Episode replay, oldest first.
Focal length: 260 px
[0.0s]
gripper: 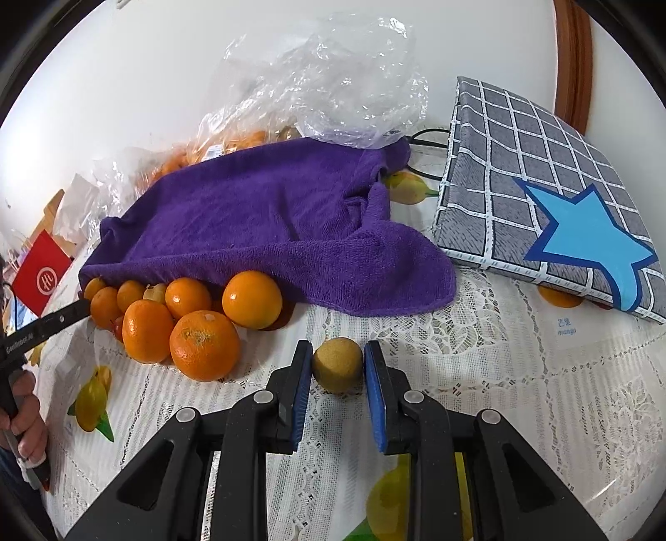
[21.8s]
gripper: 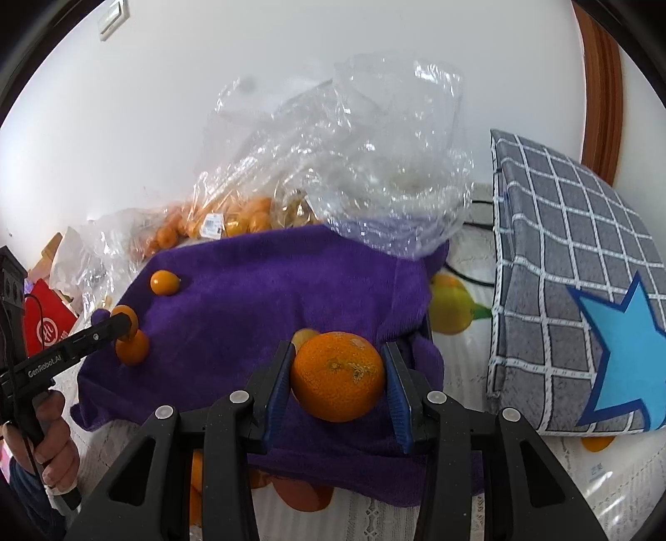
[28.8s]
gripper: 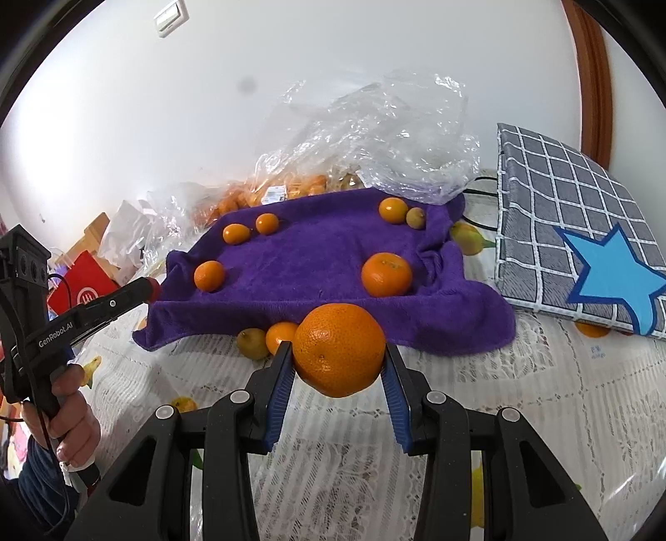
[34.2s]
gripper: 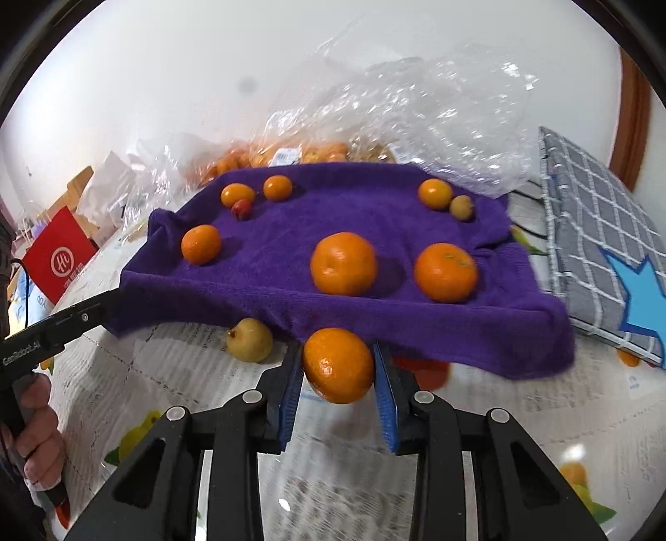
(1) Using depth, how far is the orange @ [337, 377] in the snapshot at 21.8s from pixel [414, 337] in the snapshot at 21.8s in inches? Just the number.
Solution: 3.0
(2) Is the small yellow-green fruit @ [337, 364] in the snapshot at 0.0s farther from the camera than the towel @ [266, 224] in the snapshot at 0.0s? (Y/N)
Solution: N.
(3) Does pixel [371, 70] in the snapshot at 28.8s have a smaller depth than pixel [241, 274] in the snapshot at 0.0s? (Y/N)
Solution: N.
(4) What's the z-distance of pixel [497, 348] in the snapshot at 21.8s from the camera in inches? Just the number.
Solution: 5.4
